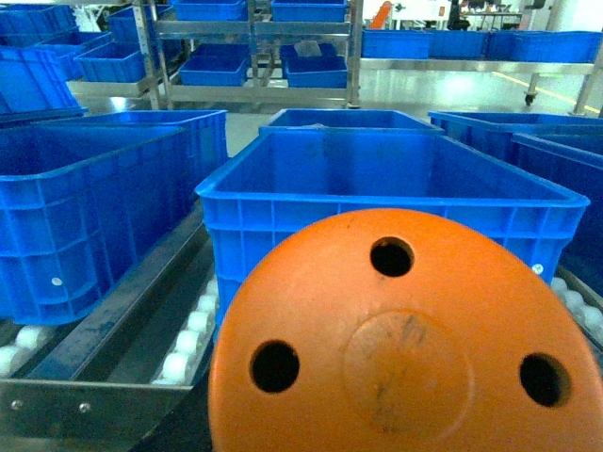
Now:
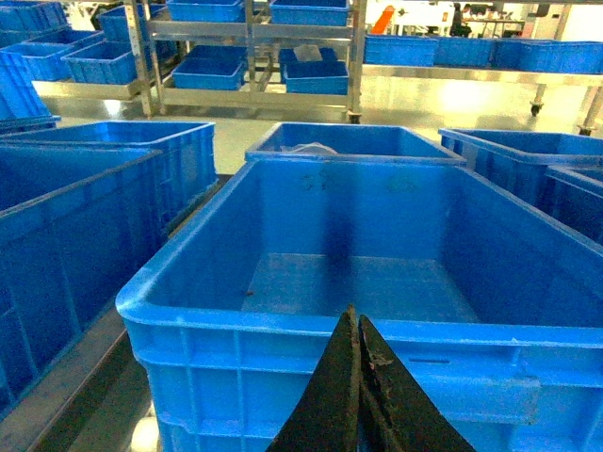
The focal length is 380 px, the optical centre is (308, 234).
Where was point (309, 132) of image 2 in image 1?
[311, 117]
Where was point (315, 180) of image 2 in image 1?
[318, 148]
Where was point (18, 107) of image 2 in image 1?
[53, 99]
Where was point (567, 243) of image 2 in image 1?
[504, 172]
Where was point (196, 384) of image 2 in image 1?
[245, 245]
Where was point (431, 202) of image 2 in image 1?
[416, 166]
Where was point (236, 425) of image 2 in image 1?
hidden
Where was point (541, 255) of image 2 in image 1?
[489, 186]
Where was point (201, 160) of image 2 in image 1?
[216, 143]
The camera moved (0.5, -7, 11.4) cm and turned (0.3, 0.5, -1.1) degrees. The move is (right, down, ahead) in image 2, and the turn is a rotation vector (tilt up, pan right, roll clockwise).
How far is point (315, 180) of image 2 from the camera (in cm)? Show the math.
Same point in image 1: (318, 148)
Lens distortion: small
With the camera's turn undone = (318, 148) rotated by (-0.3, -0.5, 1.1) degrees = (316, 150)
Disparity in y = 150 - 180 = -30 px
Pixels from centre = 150 - 234 = -84 px
Depth = (focal length * move down - pixels from centre * move ahead) / disparity = (380 * (-7) - (-84) * 11.4) / (-30) = (-2660 - (-957.6)) / (-30) = -1702.4 / (-30) = 56.7 cm
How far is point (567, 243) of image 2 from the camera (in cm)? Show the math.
Same point in image 1: (504, 172)
Lens distortion: small
With the camera's turn undone = (504, 172) rotated by (-0.3, -0.5, 1.1) degrees = (501, 178)
Disparity in x = 501 - 567 = -66 px
Pixels from centre = 501 - 308 = 193 px
Depth = (focal length * move right - pixels from centre * move ahead) / disparity = (380 * 0.5 - 193 * 11.4) / (-66) = (190 - 2200.2) / (-66) = -2010.2 / (-66) = 30.5 cm
